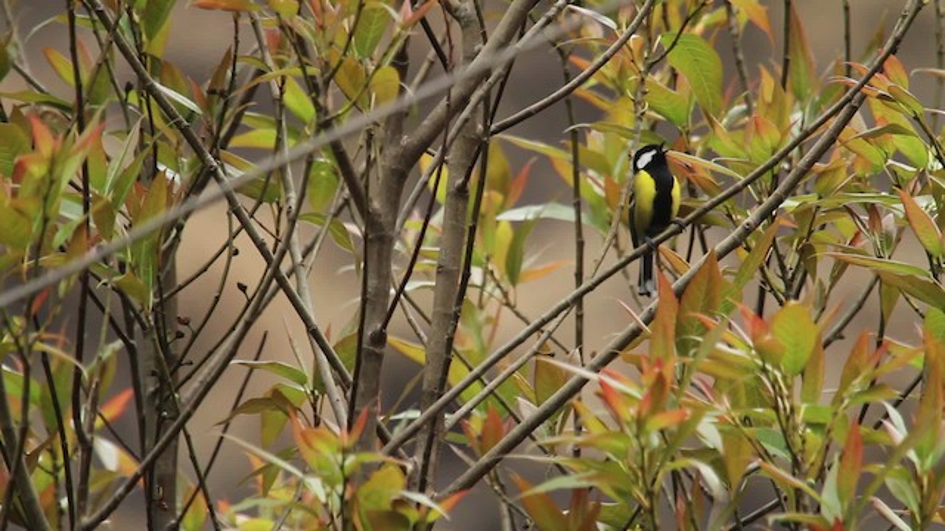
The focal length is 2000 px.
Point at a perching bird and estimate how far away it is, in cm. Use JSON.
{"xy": [651, 205], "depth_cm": 165.2}
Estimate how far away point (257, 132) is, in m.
1.19
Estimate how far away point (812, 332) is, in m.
0.96
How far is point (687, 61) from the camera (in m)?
1.16
